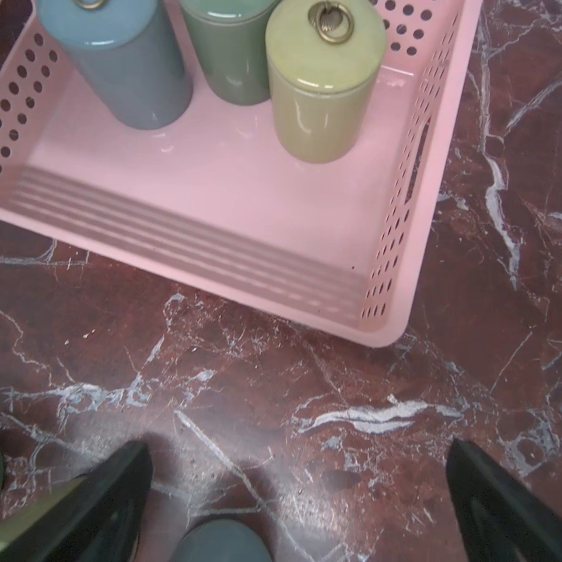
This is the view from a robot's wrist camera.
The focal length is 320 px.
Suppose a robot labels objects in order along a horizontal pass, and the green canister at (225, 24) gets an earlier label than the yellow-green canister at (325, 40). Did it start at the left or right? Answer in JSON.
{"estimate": "left"}
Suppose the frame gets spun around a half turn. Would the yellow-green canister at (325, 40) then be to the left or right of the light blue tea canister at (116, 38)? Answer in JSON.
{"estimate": "left"}
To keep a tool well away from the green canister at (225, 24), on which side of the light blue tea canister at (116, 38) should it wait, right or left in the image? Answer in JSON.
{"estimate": "left"}
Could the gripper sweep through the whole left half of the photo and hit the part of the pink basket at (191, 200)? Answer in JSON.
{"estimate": "yes"}
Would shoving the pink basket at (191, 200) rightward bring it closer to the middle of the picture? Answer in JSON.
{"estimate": "yes"}
